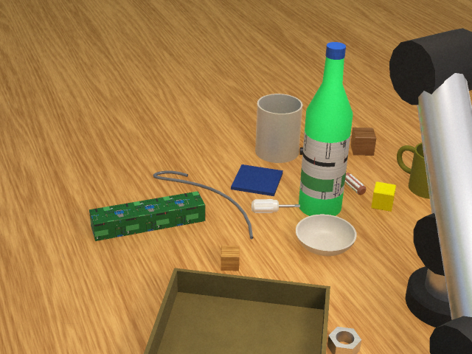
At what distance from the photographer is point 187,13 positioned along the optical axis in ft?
6.828

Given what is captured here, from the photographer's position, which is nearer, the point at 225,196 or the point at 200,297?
the point at 200,297

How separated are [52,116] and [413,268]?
0.828m

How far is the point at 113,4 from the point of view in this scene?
2.132m

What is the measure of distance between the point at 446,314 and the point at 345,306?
0.143m

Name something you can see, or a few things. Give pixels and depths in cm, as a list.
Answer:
- bottle (327, 140): 115.5 cm
- bowl (325, 234): 119.1 cm

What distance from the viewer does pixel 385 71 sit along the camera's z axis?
1766 mm

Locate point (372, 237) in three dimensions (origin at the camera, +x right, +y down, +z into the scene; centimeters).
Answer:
(22.6, 10.1, 119.4)

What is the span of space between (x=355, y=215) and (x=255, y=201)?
17.6cm

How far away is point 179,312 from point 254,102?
2.261 feet

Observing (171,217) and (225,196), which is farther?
(225,196)

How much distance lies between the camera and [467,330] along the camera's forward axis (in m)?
0.772

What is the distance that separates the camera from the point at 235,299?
105.5 cm

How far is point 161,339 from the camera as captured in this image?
0.980 m

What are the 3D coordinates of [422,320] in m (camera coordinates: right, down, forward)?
(0.266, 0.204, 1.022)

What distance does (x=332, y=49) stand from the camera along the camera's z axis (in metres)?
1.097

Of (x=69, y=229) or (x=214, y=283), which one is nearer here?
(x=214, y=283)

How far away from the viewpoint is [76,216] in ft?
4.027
